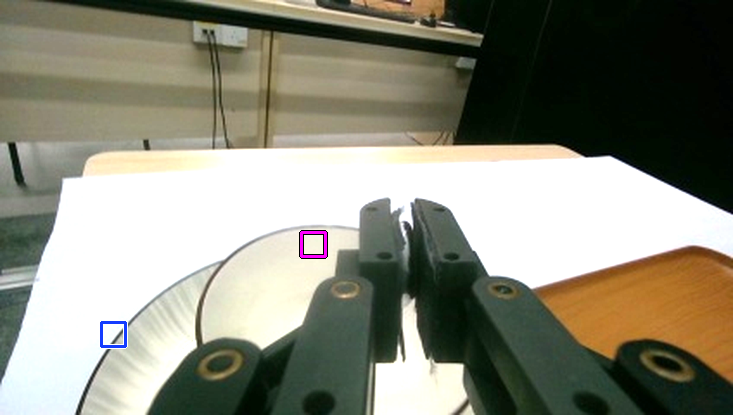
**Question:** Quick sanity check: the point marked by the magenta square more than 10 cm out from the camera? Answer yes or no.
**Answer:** yes

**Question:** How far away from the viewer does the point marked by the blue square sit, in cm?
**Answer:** 20.3

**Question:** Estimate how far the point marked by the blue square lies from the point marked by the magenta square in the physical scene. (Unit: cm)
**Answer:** 12.3

